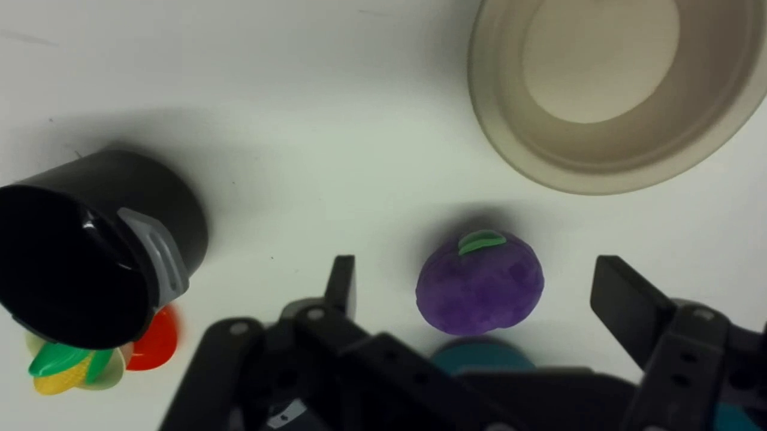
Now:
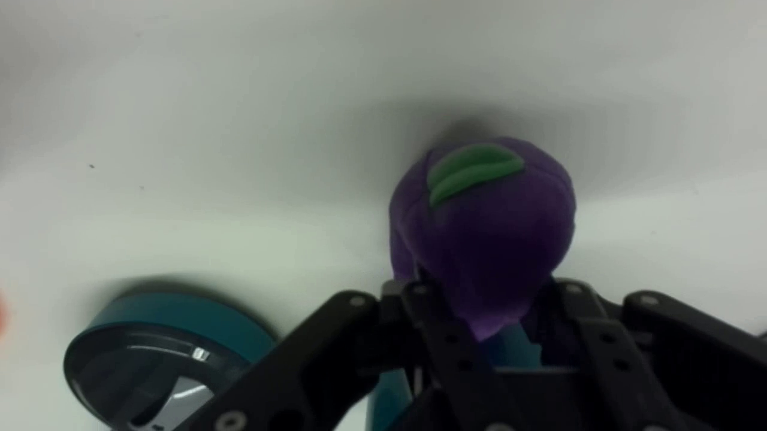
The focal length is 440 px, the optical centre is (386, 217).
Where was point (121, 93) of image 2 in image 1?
[301, 223]
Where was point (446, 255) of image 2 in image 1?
moved
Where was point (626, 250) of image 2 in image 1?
[567, 323]
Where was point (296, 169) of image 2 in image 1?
[385, 267]
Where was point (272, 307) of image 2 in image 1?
hidden
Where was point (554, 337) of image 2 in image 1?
on the gripper
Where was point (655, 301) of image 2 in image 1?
on the gripper
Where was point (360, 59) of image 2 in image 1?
[428, 218]
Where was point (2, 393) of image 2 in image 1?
[155, 393]
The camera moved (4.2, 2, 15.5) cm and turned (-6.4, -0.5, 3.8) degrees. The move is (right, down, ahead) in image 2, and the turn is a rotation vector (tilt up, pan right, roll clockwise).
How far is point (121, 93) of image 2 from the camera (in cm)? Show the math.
Same point in image 1: (301, 223)
Lens distortion: small
Corrected for the turn = (301, 223) rotated by (6.4, 0.5, -3.8) degrees = (304, 179)
Disparity in x = 304 - 121 = 183 px
Pixels from centre = 304 - 386 = -82 px
Depth = (focal length · move right - pixels from centre · move ahead) / disparity = (440 · 4.2 - (-82) · 15.5) / 183 = (1848 - (-1271)) / 183 = 3119 / 183 = 17.0 cm
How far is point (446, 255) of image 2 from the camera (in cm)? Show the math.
Same point in image 1: it moved, so can't triangulate
Estimated depth ≈ 13.4 cm
